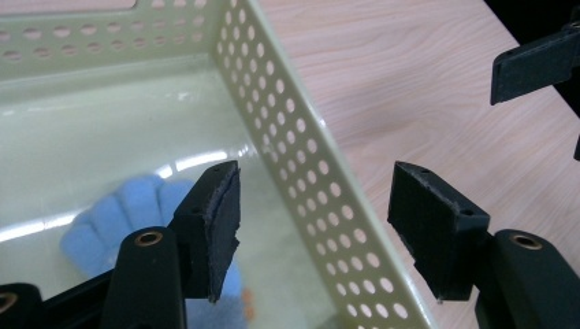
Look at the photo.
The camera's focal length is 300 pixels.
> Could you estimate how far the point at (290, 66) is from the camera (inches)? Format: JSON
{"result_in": 7.3}
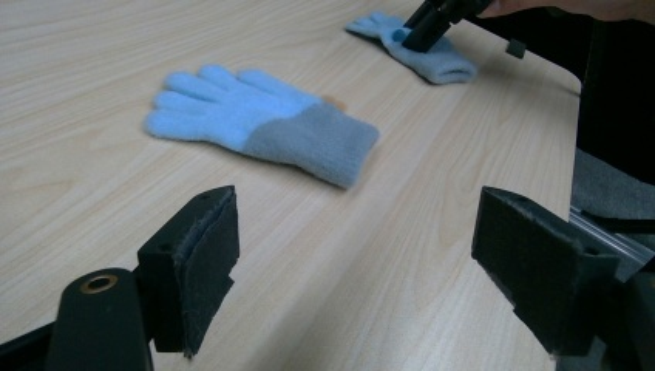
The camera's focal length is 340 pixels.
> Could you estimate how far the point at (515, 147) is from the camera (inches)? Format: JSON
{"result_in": 10.6}
